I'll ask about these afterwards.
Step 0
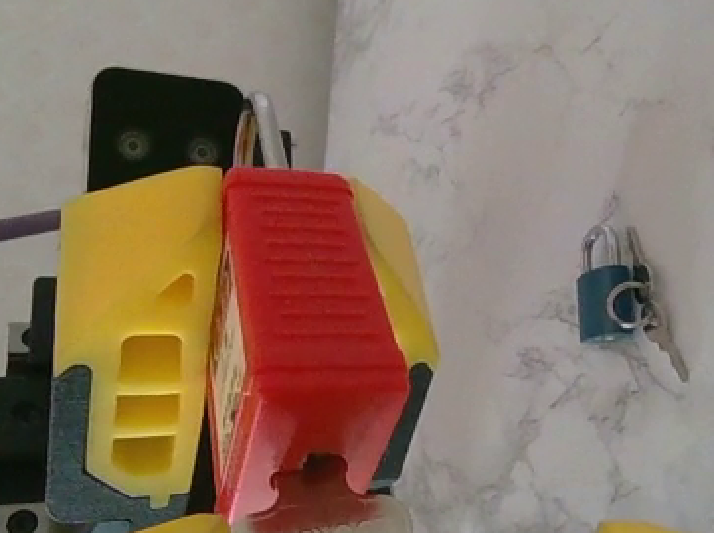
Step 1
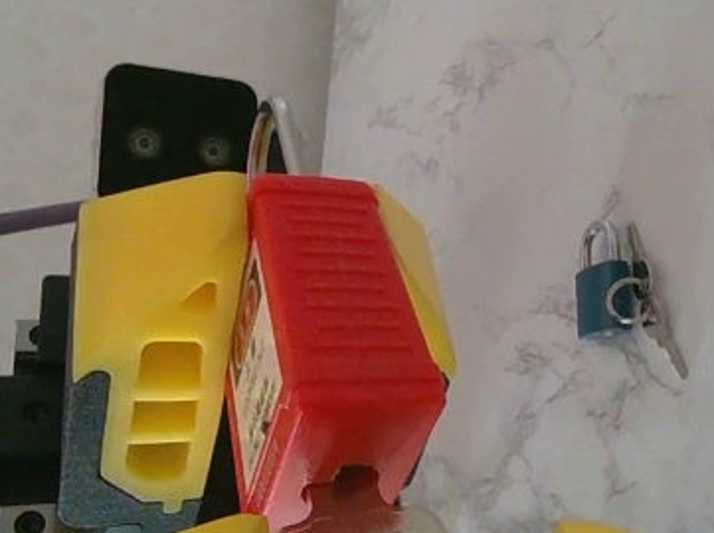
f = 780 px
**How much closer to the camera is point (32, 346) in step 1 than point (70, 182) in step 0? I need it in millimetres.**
549 mm.

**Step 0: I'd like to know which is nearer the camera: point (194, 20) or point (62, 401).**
Point (62, 401).

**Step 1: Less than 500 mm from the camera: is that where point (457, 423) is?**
Yes.

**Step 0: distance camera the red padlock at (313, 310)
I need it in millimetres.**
104 mm.

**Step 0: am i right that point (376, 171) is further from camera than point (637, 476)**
Yes.

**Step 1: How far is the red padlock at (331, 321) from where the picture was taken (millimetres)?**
103 mm.

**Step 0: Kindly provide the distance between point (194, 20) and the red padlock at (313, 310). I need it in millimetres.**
739 mm.

